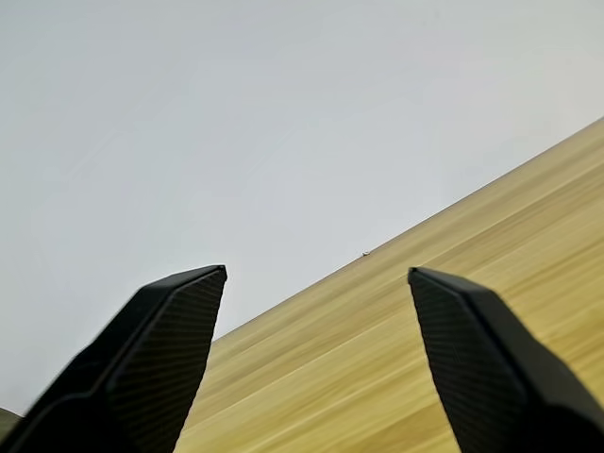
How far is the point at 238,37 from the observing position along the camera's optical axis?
0.541 meters

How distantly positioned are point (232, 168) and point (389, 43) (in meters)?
0.411

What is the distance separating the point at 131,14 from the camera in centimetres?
51.2

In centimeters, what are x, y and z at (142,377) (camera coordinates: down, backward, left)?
(2.7, -5.8, 3.3)

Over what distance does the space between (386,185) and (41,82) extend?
72.8cm

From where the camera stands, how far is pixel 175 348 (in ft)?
0.228

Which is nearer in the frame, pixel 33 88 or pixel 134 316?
pixel 134 316

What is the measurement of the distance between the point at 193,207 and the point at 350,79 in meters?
0.436

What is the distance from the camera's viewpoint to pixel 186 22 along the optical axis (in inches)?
20.64

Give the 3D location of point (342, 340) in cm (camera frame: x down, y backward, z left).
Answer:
(16.3, -49.3, -6.1)

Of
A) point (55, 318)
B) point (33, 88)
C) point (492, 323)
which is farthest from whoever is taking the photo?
point (55, 318)

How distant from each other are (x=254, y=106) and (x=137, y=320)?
2.014 feet

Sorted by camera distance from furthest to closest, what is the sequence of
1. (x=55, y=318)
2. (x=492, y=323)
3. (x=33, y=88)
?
(x=55, y=318) > (x=33, y=88) > (x=492, y=323)

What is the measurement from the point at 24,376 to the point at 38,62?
74.7 cm

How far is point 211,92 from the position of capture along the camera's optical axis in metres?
0.568

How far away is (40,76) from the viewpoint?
525 mm

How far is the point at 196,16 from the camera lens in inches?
20.57

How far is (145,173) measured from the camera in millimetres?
604

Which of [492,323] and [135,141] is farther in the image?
[135,141]

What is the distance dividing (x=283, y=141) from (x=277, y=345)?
441 mm

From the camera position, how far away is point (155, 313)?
0.209 feet

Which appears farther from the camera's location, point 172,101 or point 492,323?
point 172,101

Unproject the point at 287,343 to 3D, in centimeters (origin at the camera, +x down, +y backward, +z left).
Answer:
(20.1, -58.5, 3.9)
